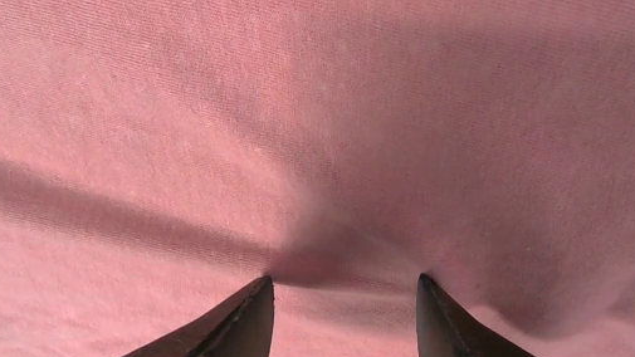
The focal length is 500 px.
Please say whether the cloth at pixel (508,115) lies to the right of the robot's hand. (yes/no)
Yes.
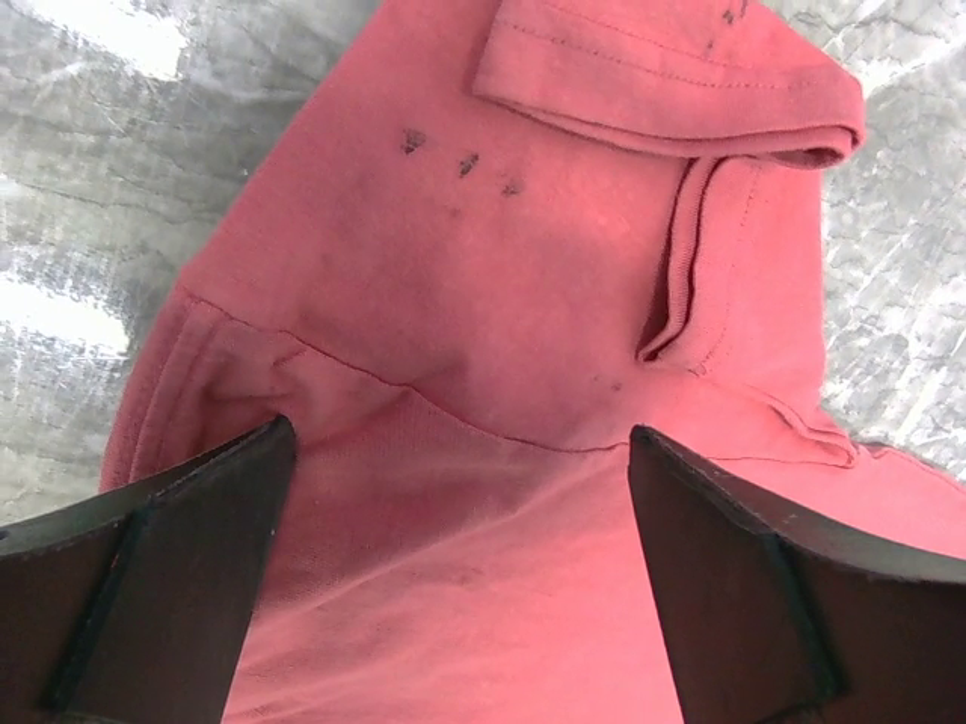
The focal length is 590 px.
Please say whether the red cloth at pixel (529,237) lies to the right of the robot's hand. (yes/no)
Yes.
